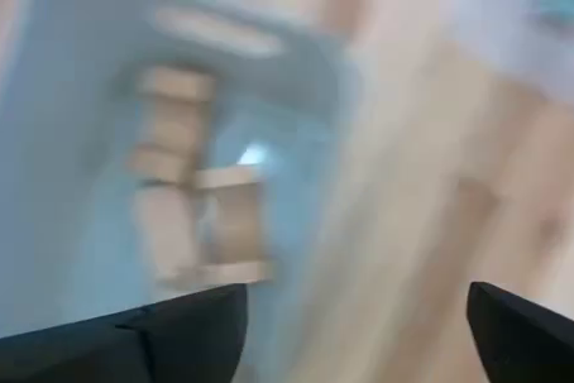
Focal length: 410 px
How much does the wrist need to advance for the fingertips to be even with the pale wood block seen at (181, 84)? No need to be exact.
Around 16 cm
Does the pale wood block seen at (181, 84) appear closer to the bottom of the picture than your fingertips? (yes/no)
No
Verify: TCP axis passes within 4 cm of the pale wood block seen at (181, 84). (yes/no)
No
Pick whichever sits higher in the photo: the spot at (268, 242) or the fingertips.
The spot at (268, 242)
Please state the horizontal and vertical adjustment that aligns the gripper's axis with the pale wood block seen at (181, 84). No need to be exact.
9 cm left, 6 cm up
